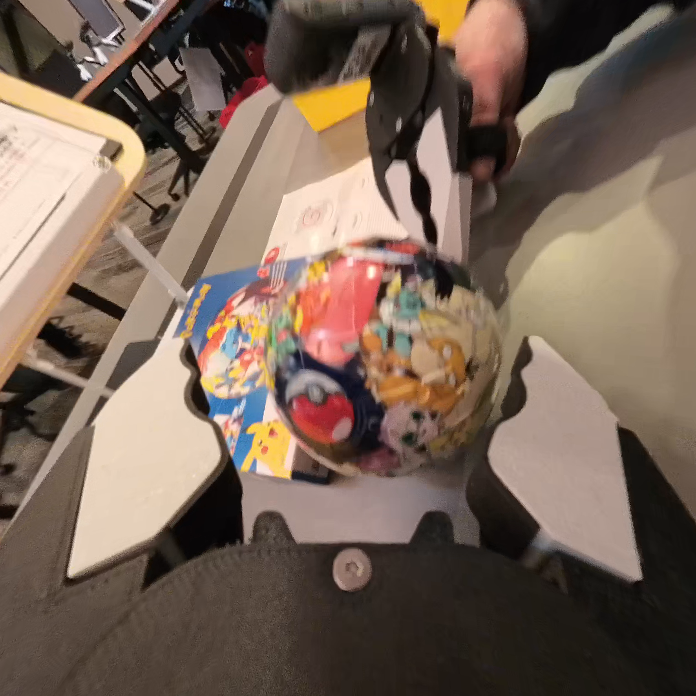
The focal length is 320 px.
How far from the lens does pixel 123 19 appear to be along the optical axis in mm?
3582

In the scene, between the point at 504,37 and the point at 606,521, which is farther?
the point at 504,37

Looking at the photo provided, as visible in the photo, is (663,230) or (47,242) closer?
(663,230)

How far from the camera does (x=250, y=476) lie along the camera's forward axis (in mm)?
276

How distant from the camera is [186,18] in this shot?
6.718 ft

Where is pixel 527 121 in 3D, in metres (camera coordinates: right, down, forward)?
(0.174, -0.220, 0.306)

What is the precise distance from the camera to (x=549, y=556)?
0.179 feet

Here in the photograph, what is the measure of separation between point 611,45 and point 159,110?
2.933 m

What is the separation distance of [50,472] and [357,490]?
18.7cm

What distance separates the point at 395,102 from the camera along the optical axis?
21.6 centimetres

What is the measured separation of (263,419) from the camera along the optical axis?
23.2 cm

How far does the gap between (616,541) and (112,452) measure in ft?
0.339

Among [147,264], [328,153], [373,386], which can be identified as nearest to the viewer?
[373,386]

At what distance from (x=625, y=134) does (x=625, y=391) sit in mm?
214

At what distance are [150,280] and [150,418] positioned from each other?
599mm

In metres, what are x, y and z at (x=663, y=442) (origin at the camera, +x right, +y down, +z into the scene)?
(0.162, 0.048, 0.158)

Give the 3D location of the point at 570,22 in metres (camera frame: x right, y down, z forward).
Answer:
(0.155, -0.226, 0.218)

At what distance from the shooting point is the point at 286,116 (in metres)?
0.613

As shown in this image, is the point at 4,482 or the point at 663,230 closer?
the point at 663,230

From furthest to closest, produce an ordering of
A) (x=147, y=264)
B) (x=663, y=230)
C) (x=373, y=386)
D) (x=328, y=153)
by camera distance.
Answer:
(x=328, y=153) → (x=147, y=264) → (x=663, y=230) → (x=373, y=386)

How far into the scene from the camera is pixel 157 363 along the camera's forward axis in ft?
0.333

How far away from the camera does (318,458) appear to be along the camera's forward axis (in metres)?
0.152

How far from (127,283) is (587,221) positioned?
3058 millimetres
